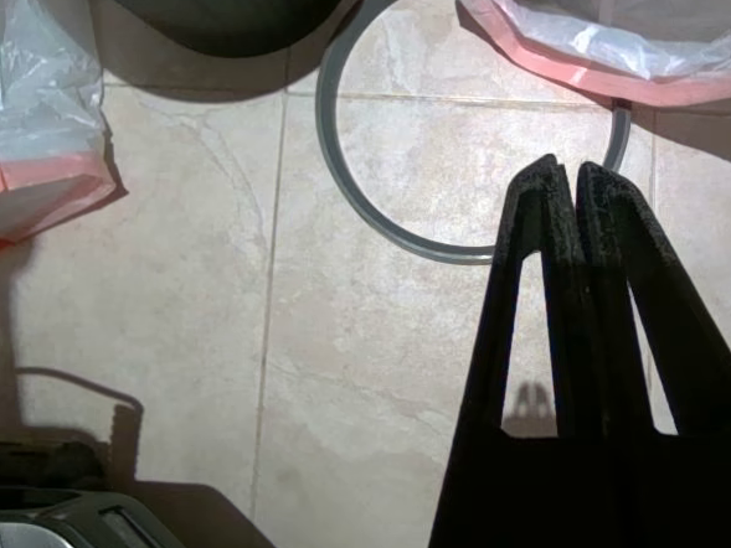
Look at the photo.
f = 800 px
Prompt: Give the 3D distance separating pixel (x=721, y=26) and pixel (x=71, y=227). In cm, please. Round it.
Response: 54

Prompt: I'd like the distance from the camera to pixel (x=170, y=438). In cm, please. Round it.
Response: 68

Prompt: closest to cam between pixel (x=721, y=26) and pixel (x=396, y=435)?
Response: pixel (x=721, y=26)

